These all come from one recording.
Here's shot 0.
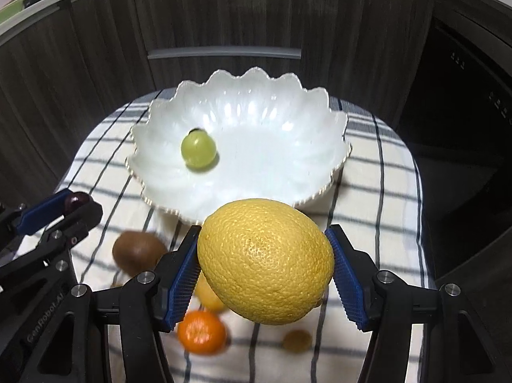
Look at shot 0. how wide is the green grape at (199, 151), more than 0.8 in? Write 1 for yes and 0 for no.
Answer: 1
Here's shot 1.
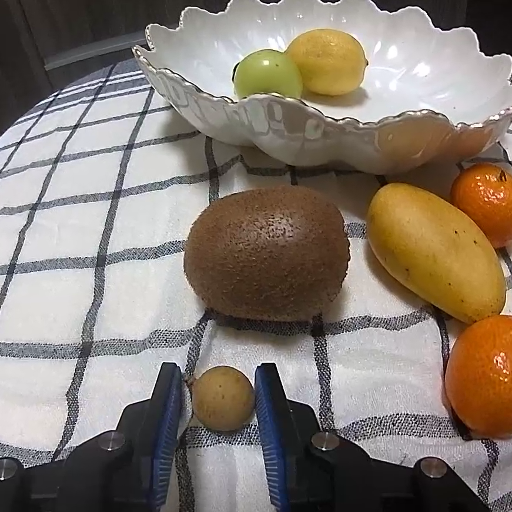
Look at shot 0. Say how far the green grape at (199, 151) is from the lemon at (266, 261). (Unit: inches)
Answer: Straight line: 9.8 in.
